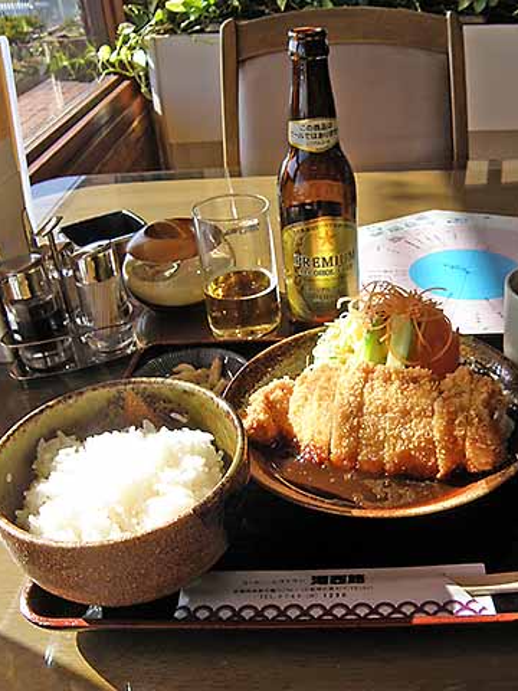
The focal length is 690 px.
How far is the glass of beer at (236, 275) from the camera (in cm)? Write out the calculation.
Opposite edges: (229, 193), (247, 339)
Real size ≈ 12.5 cm
Apparent size = √((247 − 229)² + (339 − 193)²) = 147 px
Depth = focal length × real size ÷ apparent size = 690 × 12.5 ÷ 147 = 58.7 cm
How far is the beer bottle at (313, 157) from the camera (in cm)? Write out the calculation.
Opposite edges: (313, 27), (319, 324)
Real size ≈ 24.4 cm
Apparent size = √((319 − 313)² + (324 − 27)²) = 297 px
Depth = focal length × real size ÷ apparent size = 690 × 24.4 ÷ 297 = 56.7 cm
